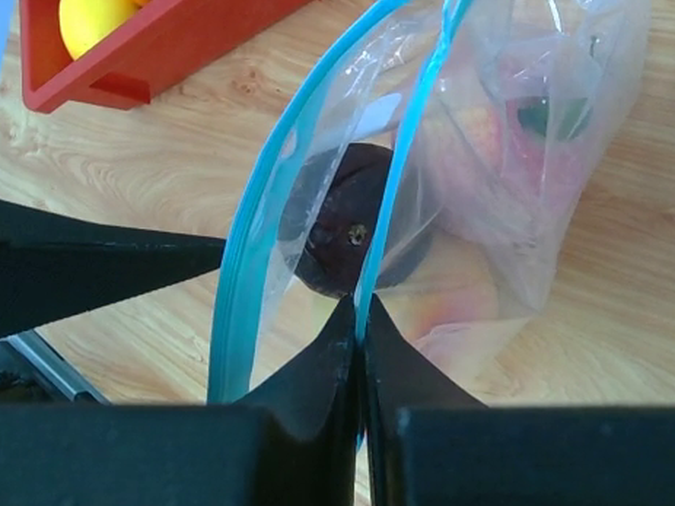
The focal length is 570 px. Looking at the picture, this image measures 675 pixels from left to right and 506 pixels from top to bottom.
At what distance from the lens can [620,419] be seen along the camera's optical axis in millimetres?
33

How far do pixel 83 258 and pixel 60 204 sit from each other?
444 millimetres

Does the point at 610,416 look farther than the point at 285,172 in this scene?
No

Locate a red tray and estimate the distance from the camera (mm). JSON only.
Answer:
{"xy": [210, 10], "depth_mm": 337}

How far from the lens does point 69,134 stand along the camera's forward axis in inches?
21.09

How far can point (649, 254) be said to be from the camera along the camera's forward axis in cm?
22.9

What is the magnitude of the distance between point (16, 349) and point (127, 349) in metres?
0.175

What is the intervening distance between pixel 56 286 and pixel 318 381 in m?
0.094

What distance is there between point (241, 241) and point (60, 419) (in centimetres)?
12.0

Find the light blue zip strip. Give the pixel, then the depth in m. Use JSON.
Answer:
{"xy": [248, 266], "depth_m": 0.152}

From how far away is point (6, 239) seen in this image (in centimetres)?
12.8

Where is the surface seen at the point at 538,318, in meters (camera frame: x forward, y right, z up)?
(0.256, 0.093, -0.030)

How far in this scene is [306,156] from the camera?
6.11 inches

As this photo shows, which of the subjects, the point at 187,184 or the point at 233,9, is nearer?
the point at 233,9

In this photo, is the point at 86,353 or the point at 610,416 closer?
the point at 610,416

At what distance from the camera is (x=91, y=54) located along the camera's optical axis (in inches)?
14.25

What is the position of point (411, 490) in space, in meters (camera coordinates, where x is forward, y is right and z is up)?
(0.031, 0.004, -0.013)

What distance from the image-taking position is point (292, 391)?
0.085 meters

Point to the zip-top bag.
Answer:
(454, 104)

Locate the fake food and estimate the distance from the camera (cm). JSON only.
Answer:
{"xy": [341, 232], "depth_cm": 16.9}

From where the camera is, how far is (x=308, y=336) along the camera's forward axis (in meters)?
0.342
